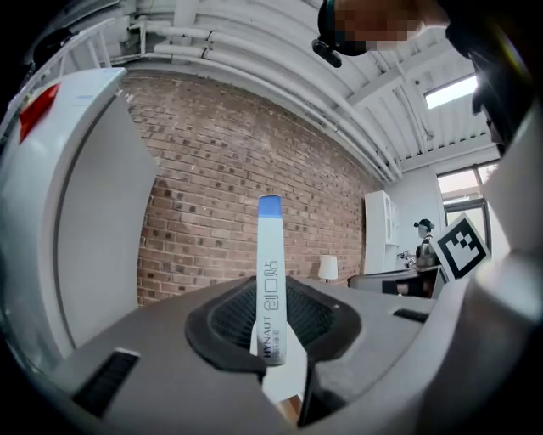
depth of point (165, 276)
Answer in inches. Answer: 20.7 in
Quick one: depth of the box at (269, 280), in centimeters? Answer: 8.6 cm
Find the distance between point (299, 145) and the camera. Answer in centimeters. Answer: 102.7 cm
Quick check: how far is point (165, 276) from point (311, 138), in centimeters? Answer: 157.2 cm
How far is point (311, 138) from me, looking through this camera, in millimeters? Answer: 1116 mm
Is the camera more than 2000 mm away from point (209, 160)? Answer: No
